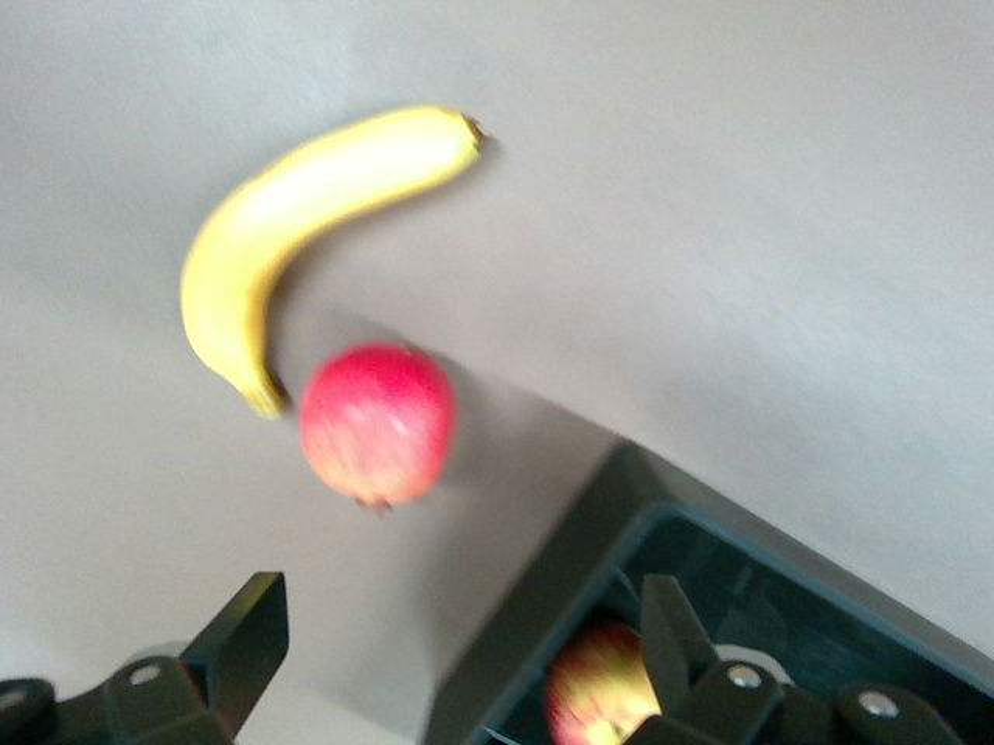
If I'm facing the camera, should I look to my left or right of the red pomegranate to find the apple?
=> left
Which way should the camera pan to push the whole banana out of the frame as quickly as possible: left or right?
=> right
With x growing to the right, is centre_x minus the whole banana's x less than zero?
=> no
If the red pomegranate tows the apple behind it, which way is the pair heading in the image, left or right?
=> left
If the image were mistakenly rotated a full 360 degrees, which side of centre would the box at (671, 533) land on, right or left?
=> right
If you swept your eyes down from the top edge of the picture, which of the whole banana or the red pomegranate would you come to first?
=> the whole banana
